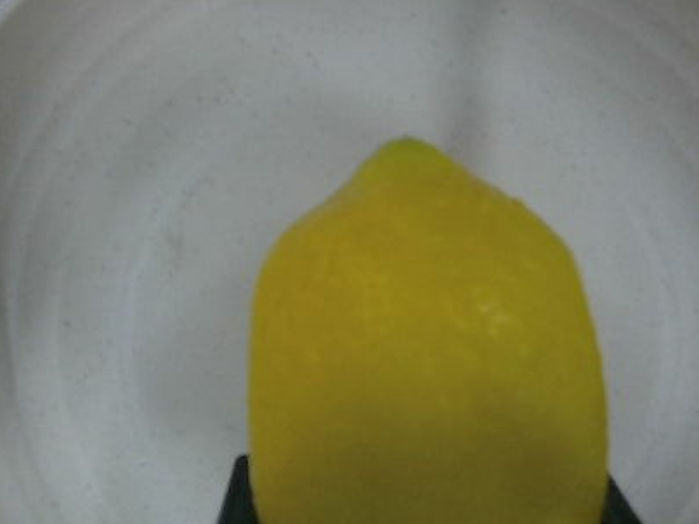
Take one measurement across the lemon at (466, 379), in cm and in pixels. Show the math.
Real size: about 5.4 cm
Edge pixels: (250, 379), (601, 379)
Apparent size = 601 - 250 = 351 px
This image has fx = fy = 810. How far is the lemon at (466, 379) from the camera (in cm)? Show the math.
Depth = focal length * real size / apparent size = 810 * 5.4 / 351 = 12.5 cm
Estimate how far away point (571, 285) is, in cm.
12.7
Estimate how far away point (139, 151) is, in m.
0.163
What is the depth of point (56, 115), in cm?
15.5
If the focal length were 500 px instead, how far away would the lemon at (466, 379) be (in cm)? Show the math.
Depth = focal length * real size / apparent size = 500 * 5.4 / 351 = 7.7 cm
